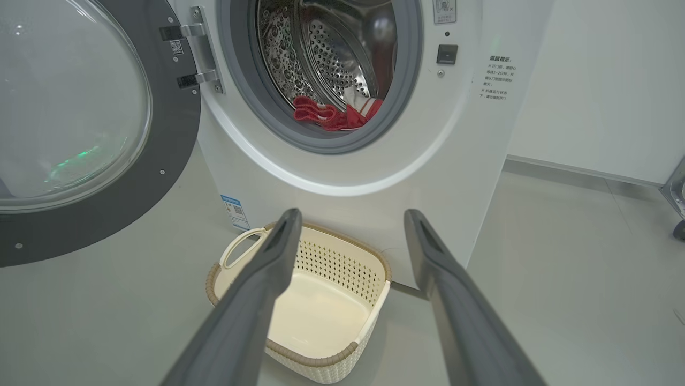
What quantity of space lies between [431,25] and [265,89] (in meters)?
0.30

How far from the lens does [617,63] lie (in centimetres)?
60.0

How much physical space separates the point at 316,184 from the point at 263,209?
6.24 inches

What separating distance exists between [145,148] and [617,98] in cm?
103.6

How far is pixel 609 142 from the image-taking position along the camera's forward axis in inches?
27.59

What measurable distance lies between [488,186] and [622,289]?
19.31 inches

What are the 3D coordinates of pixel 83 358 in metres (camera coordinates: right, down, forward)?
(-0.452, 0.294, 0.437)

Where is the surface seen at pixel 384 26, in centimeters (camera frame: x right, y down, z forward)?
(10.1, -37.8, 60.2)

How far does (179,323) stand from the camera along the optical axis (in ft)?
1.61

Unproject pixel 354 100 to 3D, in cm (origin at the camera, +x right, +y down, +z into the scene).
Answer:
(2.3, -15.4, 45.2)

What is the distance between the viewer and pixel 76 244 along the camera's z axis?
0.33 metres

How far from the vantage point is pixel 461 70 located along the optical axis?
0.28 m

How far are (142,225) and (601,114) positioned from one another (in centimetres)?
129.1

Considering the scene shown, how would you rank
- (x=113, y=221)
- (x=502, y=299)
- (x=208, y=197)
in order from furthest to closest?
(x=208, y=197), (x=502, y=299), (x=113, y=221)

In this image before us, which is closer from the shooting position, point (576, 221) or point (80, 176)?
point (80, 176)

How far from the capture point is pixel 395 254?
47.4 cm

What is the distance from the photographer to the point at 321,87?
0.67 metres

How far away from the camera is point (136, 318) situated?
1.640 feet

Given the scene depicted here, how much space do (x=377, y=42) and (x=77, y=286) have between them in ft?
2.92

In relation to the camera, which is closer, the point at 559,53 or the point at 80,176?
the point at 80,176

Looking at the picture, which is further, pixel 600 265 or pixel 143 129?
pixel 600 265

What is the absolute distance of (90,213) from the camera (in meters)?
0.33

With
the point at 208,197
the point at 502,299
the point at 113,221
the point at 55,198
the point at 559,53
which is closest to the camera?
the point at 55,198
